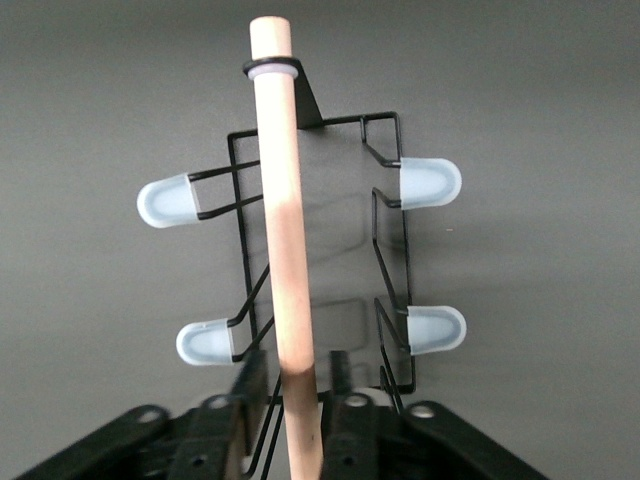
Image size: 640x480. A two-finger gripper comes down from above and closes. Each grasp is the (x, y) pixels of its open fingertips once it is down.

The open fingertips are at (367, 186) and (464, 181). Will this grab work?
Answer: Yes

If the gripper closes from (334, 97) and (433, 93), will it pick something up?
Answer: No

